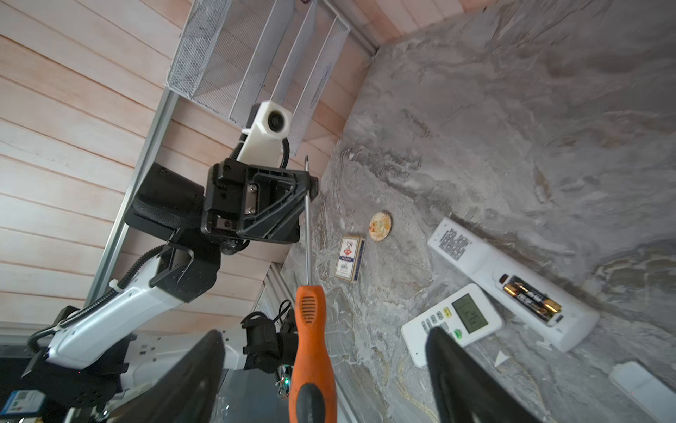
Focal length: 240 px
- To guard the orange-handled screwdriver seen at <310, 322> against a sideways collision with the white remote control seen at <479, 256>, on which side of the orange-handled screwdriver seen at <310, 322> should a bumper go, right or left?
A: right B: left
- A
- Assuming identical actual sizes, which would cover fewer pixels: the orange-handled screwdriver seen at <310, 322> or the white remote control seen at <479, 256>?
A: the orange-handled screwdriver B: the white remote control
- B
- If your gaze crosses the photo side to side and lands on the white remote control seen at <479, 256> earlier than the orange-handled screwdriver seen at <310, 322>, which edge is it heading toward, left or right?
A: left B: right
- A
